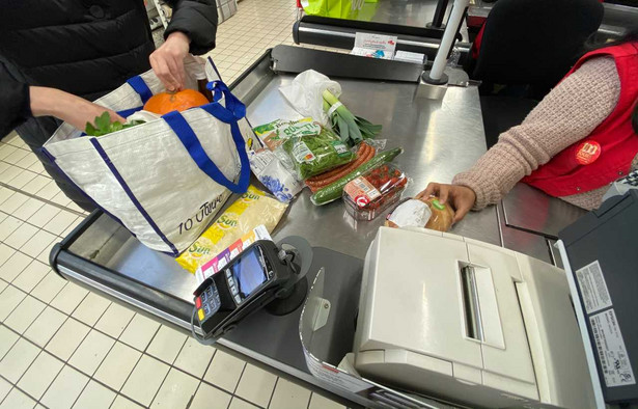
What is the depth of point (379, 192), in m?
0.792
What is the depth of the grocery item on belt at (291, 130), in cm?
95.4
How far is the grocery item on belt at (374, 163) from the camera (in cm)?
81.8
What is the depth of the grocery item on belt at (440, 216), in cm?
73.4
